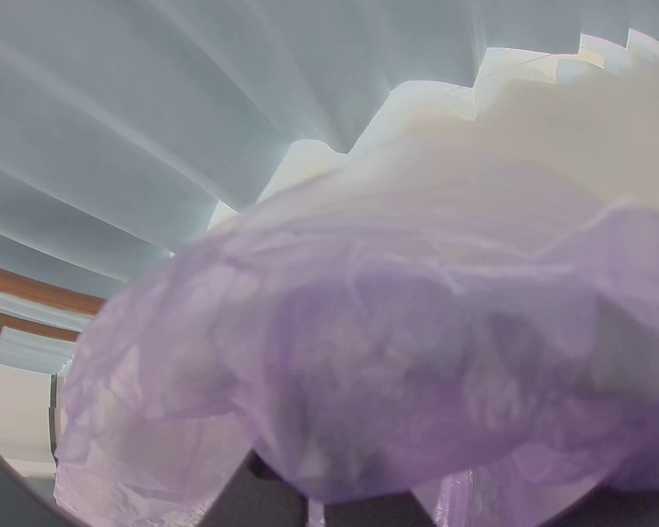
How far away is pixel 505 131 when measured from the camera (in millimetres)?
261

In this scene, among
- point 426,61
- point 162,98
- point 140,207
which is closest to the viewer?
point 162,98

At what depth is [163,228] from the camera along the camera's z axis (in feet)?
1.245

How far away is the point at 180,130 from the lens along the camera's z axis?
25.7cm

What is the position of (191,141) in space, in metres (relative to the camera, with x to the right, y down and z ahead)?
(-0.187, -0.168, 0.274)

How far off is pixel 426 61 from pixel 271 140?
0.277 metres

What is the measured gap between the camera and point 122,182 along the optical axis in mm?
295

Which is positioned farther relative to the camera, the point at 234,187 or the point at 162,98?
the point at 234,187

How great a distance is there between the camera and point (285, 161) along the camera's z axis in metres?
0.392

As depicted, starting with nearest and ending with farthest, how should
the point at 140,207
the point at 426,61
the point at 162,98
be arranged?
the point at 162,98 → the point at 426,61 → the point at 140,207

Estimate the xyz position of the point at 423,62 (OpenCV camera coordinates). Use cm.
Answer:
(14.7, -30.7, 28.4)

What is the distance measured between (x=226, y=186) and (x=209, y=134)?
0.083m

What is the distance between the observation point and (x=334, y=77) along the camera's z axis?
254 millimetres

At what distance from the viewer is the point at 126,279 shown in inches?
18.28

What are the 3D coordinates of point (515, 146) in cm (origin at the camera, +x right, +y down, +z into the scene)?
(24.7, -15.4, 24.9)

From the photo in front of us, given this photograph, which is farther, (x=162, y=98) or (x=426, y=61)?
(x=426, y=61)

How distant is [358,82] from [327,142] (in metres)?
0.098

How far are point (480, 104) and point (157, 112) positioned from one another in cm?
46.0

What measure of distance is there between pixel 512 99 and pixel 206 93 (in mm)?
451

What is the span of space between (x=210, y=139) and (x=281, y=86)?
0.123 meters

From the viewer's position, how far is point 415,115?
0.342m

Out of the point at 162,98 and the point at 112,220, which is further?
the point at 112,220

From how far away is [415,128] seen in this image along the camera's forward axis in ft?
1.098
